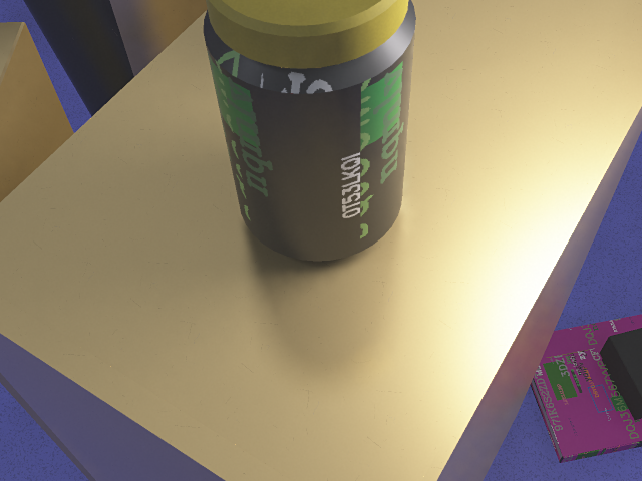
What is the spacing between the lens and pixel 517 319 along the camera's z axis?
27.3 centimetres

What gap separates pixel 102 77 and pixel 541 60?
40.2 cm

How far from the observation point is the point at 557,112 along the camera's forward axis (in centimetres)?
32.9

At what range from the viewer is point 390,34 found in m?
0.214

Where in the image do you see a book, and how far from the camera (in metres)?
(598,404), 0.763 metres

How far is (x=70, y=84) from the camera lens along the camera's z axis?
3.552 feet

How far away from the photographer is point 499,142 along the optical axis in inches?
12.62

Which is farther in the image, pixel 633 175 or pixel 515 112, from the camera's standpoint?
pixel 633 175

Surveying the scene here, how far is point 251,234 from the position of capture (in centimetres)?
29.8

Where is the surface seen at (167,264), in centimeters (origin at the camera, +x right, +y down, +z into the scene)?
(-5.9, 0.9, 29.2)

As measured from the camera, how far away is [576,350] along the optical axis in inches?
31.41

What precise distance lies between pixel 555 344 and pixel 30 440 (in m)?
0.552

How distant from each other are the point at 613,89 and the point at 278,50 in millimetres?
192

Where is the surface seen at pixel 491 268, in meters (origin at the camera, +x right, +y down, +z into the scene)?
(0.063, 0.010, 0.285)

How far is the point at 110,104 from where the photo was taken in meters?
0.343

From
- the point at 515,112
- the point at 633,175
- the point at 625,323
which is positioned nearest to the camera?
the point at 515,112

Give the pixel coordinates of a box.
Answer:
[640, 374]

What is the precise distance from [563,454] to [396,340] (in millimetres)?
537
